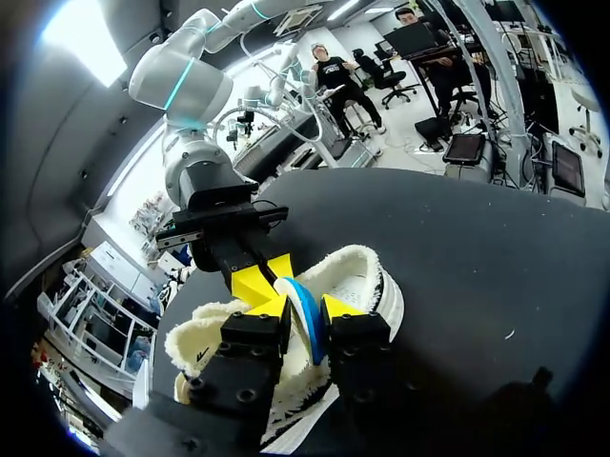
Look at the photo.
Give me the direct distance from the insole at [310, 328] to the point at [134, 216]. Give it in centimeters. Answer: Close to 495.1 cm.
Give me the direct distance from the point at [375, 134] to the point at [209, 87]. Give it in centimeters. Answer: Close to 245.7 cm.
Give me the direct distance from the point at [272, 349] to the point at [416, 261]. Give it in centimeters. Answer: Close to 13.8 cm.
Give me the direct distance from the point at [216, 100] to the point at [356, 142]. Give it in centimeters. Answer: Close to 165.1 cm.
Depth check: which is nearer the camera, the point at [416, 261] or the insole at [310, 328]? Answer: the insole at [310, 328]
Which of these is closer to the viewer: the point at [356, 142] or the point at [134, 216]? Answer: The point at [356, 142] is in front.
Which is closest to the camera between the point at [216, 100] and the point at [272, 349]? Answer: That would be the point at [272, 349].
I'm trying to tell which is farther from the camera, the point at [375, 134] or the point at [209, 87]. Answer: It's the point at [375, 134].
